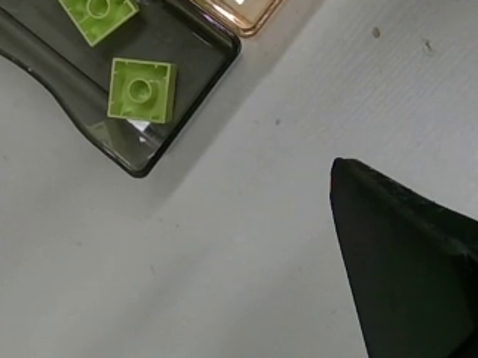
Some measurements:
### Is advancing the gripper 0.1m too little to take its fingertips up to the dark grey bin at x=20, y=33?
Yes.

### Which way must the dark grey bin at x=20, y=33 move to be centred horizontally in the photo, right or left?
Right.

